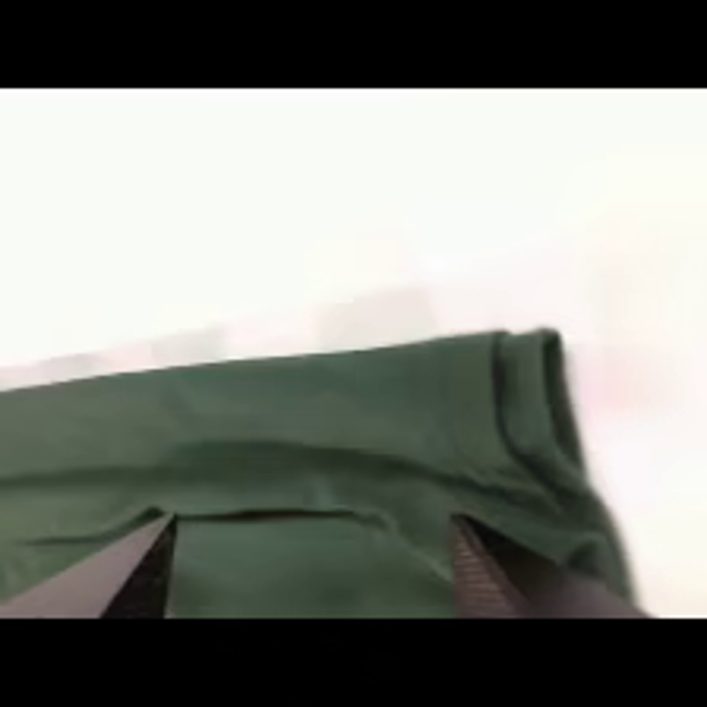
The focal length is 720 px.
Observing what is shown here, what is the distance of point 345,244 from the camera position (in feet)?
0.669

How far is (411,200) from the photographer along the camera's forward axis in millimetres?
186

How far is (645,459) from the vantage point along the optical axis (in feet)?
0.566

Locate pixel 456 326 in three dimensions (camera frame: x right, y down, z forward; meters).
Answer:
(0.039, -0.018, 0.191)

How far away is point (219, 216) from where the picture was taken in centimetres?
23.0

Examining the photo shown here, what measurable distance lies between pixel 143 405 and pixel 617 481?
0.537ft

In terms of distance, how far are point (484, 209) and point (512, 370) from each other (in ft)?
0.133

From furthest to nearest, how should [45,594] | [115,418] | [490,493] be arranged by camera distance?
[115,418], [490,493], [45,594]

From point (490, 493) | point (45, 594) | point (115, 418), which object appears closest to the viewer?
point (45, 594)

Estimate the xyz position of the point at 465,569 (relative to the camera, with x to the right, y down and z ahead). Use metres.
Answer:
(0.040, 0.045, 0.183)

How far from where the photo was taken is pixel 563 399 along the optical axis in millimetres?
180

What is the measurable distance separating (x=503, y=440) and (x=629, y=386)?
3.4 centimetres

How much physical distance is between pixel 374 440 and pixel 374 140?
0.083 metres

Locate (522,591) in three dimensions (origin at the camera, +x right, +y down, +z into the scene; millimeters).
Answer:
(44, 41, 149)

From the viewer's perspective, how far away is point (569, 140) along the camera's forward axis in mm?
157

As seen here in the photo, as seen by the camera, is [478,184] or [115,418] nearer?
[478,184]

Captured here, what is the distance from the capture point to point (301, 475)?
0.778 feet

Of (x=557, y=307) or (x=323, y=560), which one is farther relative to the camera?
(x=323, y=560)

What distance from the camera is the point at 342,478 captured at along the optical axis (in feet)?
0.753

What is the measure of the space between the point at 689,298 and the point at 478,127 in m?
0.061

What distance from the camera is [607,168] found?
0.507 ft

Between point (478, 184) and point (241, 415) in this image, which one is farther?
point (241, 415)

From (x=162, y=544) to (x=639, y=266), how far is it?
0.421 feet
